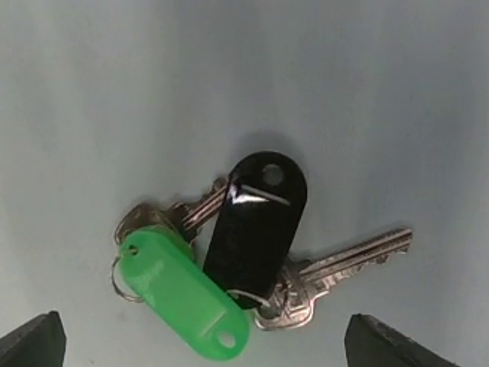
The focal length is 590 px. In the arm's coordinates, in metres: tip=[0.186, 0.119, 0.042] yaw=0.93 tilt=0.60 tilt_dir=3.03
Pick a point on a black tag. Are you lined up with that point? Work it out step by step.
Black tag: at (260, 214)
Going straight down, the gripper lands at: (236, 286)
Error right in the image ≈ 0.007 m
Error up in the image ≈ 0.023 m
Image right, in the arm's axes = (cos(yaw), sin(yaw)) = (cos(0.93), sin(0.93)) = (0.598, 0.802)
Image up, in the arm's axes = (-sin(yaw), cos(yaw)) = (-0.802, 0.598)
Move = error right × image right + error up × image up = 0.007 × (0.598, 0.802) + 0.023 × (-0.802, 0.598) = (-0.014, 0.019) m
New position = tip + move = (0.186, 0.119) + (-0.014, 0.019) = (0.172, 0.138) m
Distance to move = √((-0.014)² + 0.019²) = 0.024 m
Lined up (within 0.02 m)? 0.024 ≥ 0.02, so no
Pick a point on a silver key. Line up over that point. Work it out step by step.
Silver key: at (307, 281)
Going straight down, the gripper lands at: (236, 286)
Error right in the image ≈ 0.020 m
Error up in the image ≈ 0.001 m
Image right, in the arm's axes = (cos(yaw), sin(yaw)) = (cos(0.93), sin(0.93)) = (0.598, 0.802)
Image up, in the arm's axes = (-sin(yaw), cos(yaw)) = (-0.802, 0.598)
Move = error right × image right + error up × image up = 0.020 × (0.598, 0.802) + 0.001 × (-0.802, 0.598) = (0.011, 0.017) m
New position = tip + move = (0.186, 0.119) + (0.011, 0.017) = (0.197, 0.136) m
Distance to move = √(0.011² + 0.017²) = 0.02025 m
Lined up before moving (within 0.02 m)? 0.02025 ≥ 0.02, so no
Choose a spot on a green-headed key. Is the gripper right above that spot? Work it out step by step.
Green-headed key: at (158, 267)
Going straight down, the gripper lands at: (236, 286)
Error right in the image ≈ -0.024 m
Error up in the image ≈ 0.003 m
Image right, in the arm's axes = (cos(yaw), sin(yaw)) = (cos(0.93), sin(0.93)) = (0.598, 0.802)
Image up, in the arm's axes = (-sin(yaw), cos(yaw)) = (-0.802, 0.598)
Move = error right × image right + error up × image up = -0.024 × (0.598, 0.802) + 0.003 × (-0.802, 0.598) = (-0.017, -0.017) m
New position = tip + move = (0.186, 0.119) + (-0.017, -0.017) = (0.169, 0.102) m
Distance to move = √((-0.017)² + (-0.017)²) = 0.024 m
Lined up (within 0.02 m)? 0.024 ≥ 0.02, so no
